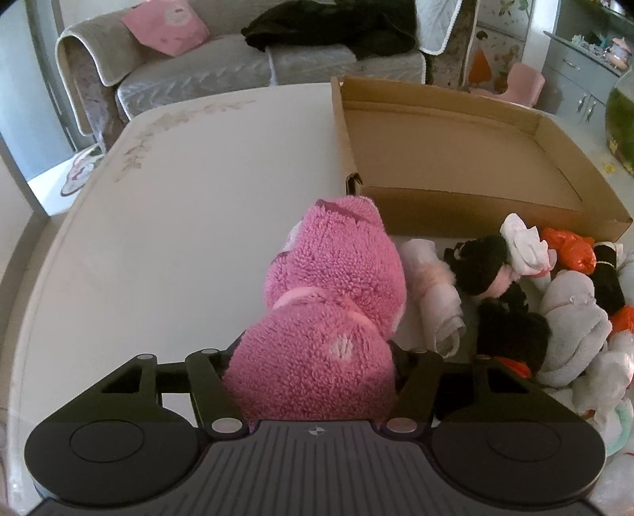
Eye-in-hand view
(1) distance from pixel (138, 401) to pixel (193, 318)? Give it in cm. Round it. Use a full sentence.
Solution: The straight-line distance between pixel (138, 401) and pixel (193, 318) is 14 centimetres.
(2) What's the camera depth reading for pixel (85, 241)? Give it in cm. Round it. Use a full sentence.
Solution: The depth at pixel (85, 241) is 26 centimetres.
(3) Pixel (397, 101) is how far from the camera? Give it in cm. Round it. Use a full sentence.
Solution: In this image, the depth of pixel (397, 101) is roughly 33 centimetres.
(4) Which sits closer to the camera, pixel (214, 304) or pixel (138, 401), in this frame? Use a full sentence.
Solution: Comparing pixel (214, 304) with pixel (138, 401), the nearer to the camera is pixel (138, 401).
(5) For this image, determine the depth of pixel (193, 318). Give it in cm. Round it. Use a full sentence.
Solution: By my estimate, pixel (193, 318) is 20 centimetres from the camera.
